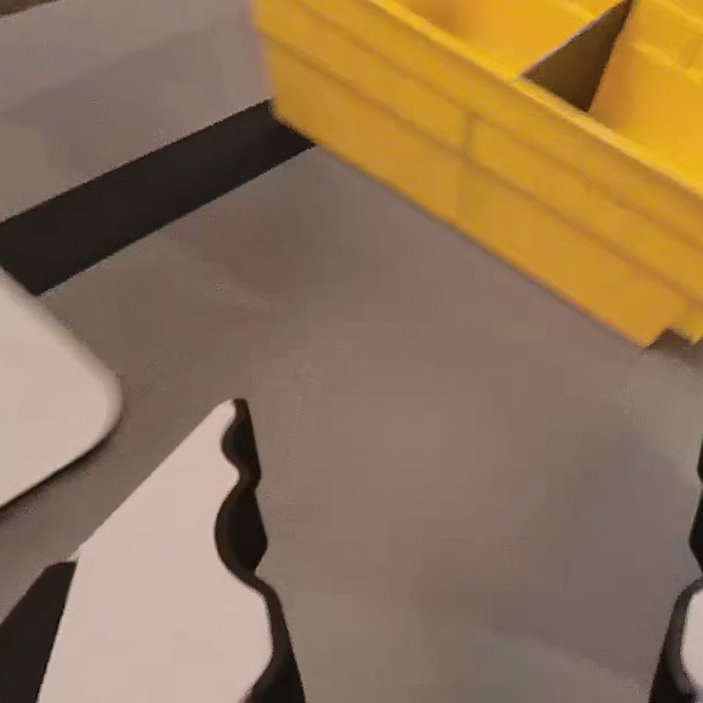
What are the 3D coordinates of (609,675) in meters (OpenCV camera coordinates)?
(0.104, 0.131, 0.218)

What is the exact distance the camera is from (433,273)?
35.3 cm

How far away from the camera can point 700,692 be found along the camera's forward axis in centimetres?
5.6

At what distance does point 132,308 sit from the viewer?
1.066 feet

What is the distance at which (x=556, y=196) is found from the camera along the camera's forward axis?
0.304m

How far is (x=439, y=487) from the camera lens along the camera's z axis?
10.62 inches

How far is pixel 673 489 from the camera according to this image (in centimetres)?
27.2

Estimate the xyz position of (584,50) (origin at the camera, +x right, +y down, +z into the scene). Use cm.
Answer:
(14.7, -18.1, 39.3)

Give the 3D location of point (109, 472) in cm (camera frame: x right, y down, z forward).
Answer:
(-9.4, 5.2, 27.1)

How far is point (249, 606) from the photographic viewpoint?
78 mm

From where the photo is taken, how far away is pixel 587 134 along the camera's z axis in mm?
271

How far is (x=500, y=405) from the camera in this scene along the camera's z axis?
0.300m
